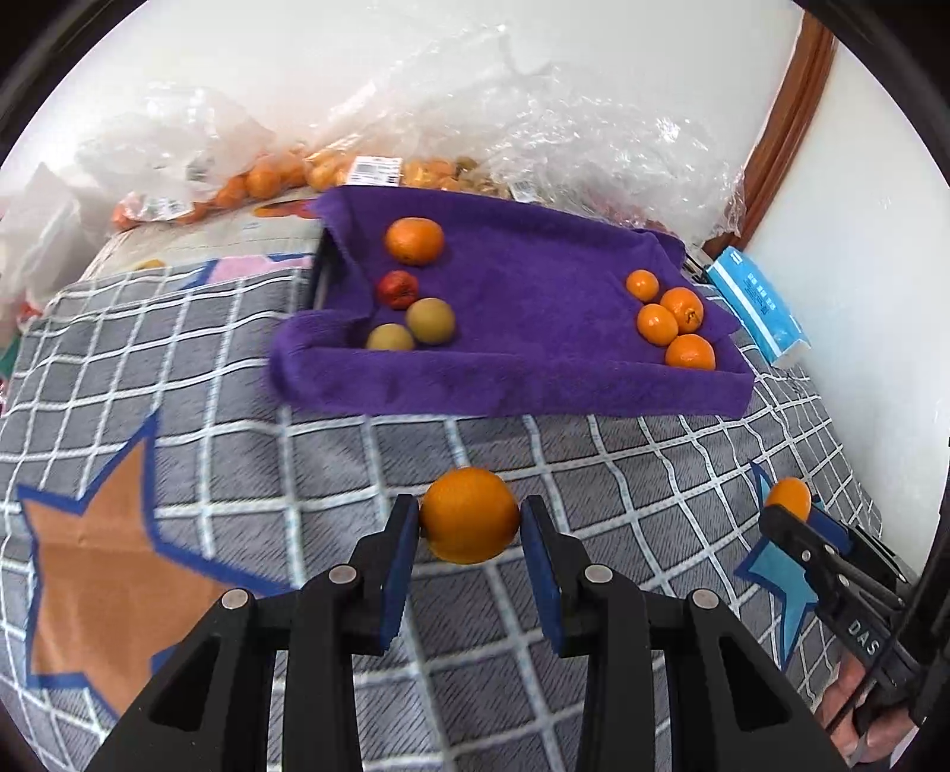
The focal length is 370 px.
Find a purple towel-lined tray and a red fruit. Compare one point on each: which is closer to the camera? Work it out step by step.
Purple towel-lined tray: pixel (511, 392), depth ≈ 18.0 cm
Red fruit: pixel (398, 290), depth ≈ 20.9 cm
Depths: 18.0 < 20.9
Closer: purple towel-lined tray
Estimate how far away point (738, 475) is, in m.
0.211
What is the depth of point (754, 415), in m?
0.253
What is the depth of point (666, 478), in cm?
19.6
